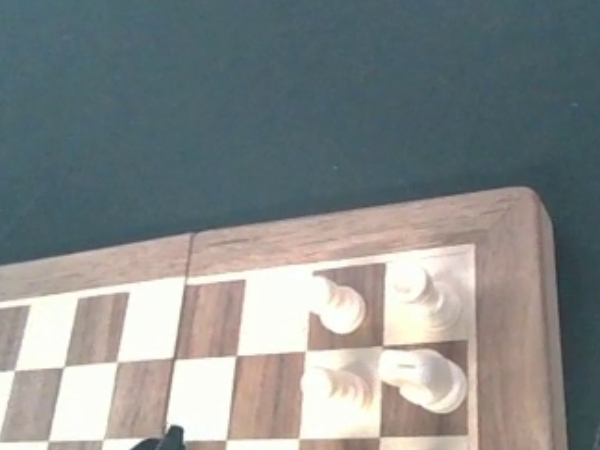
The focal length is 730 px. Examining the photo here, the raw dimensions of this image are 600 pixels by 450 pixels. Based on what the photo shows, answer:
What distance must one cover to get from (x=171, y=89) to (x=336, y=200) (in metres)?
0.134

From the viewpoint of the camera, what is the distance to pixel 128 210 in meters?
0.373

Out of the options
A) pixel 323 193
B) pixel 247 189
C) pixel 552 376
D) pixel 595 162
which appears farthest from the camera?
pixel 247 189

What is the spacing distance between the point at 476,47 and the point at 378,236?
0.338 ft

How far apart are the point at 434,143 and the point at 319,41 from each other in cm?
9.3

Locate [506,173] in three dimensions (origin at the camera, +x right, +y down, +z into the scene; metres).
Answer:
(0.081, -0.020, 0.277)

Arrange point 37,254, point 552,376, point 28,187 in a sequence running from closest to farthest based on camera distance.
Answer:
point 552,376 < point 37,254 < point 28,187

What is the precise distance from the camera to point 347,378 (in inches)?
9.28

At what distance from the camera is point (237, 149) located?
0.353 metres

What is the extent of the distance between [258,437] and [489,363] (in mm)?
86

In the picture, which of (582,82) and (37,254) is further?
(37,254)

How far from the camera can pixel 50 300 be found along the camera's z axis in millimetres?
338

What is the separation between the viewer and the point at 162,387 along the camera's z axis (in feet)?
0.939

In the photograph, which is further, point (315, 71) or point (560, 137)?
point (315, 71)

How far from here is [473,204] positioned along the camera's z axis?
251 mm

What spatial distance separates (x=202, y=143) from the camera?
367 millimetres

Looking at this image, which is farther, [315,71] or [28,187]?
[28,187]

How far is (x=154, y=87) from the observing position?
404mm

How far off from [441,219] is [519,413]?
0.241 feet

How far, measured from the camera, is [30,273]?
0.352m

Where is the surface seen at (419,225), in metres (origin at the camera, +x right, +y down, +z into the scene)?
(0.043, 0.000, 0.259)

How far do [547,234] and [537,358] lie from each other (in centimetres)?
4.7

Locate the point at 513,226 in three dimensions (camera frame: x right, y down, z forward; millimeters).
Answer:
(73, 1, 240)
